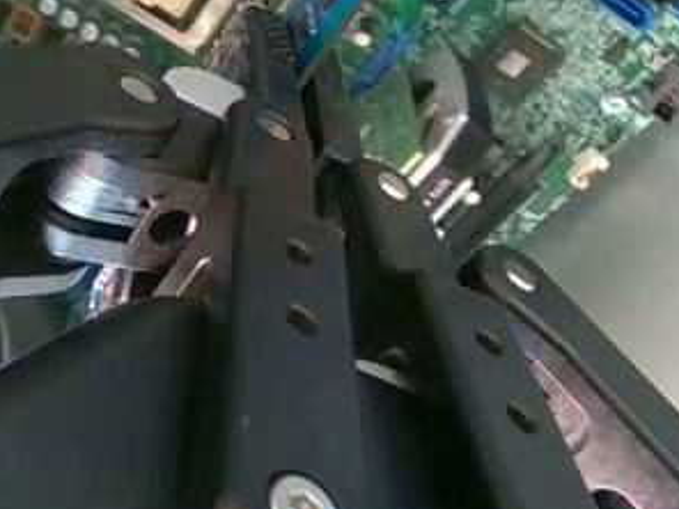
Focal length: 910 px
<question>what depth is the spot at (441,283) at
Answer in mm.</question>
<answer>Along the camera's viewing axis, the spot at (441,283) is 109 millimeters out.</answer>
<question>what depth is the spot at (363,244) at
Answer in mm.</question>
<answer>Along the camera's viewing axis, the spot at (363,244) is 121 millimeters out.</answer>
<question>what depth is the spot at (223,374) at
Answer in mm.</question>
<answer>Along the camera's viewing axis, the spot at (223,374) is 78 millimeters out.</answer>
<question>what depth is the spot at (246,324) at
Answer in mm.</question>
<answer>Along the camera's viewing axis, the spot at (246,324) is 83 millimeters out.</answer>
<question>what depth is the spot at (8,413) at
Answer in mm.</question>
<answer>Along the camera's viewing axis, the spot at (8,413) is 70 millimeters out.</answer>
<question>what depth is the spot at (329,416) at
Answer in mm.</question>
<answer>Along the camera's viewing axis, the spot at (329,416) is 79 millimeters out.</answer>
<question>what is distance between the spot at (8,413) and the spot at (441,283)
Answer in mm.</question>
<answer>The vector from the spot at (8,413) to the spot at (441,283) has a length of 55 millimeters.</answer>
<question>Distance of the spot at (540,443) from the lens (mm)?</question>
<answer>The estimated depth of the spot at (540,443) from the camera is 92 millimeters.</answer>
